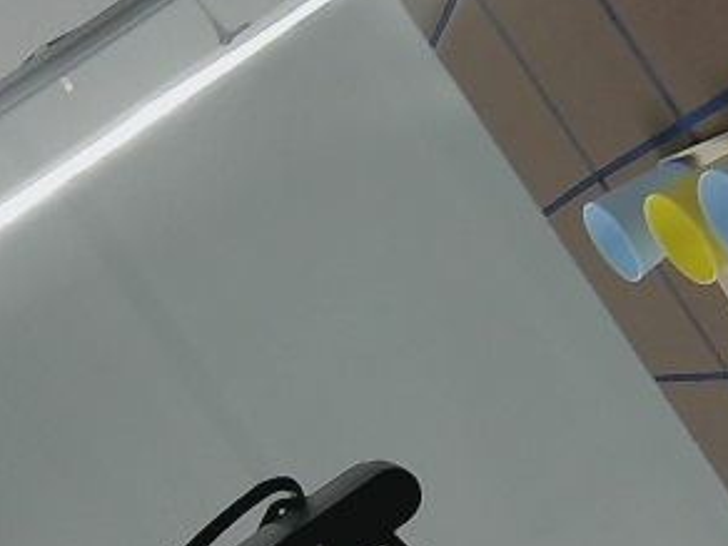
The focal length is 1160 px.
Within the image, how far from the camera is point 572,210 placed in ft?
4.268

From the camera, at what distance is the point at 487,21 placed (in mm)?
1177

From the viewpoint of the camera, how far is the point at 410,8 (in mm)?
1380

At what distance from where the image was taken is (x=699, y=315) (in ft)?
3.757

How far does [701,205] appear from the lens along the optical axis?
817 millimetres

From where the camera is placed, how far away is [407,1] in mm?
1371

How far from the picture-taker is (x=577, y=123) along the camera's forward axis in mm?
1133

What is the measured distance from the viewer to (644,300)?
1261mm

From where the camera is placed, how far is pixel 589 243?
1318 mm
